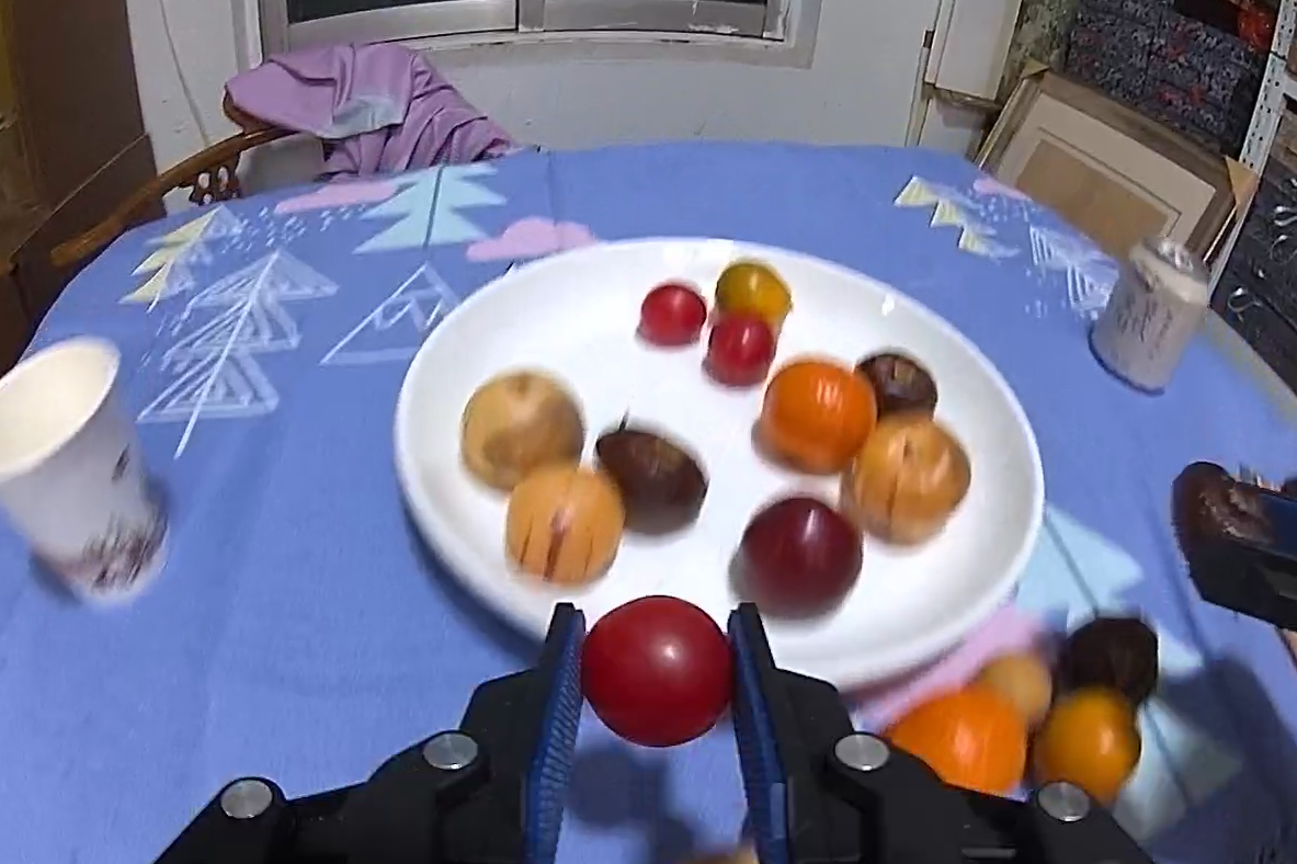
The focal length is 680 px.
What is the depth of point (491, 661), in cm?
20.6
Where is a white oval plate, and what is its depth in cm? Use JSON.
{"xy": [562, 313], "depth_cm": 32.0}
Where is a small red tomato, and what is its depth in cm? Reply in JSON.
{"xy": [653, 655], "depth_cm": 10.8}
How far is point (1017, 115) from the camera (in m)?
1.24
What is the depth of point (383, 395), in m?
0.30
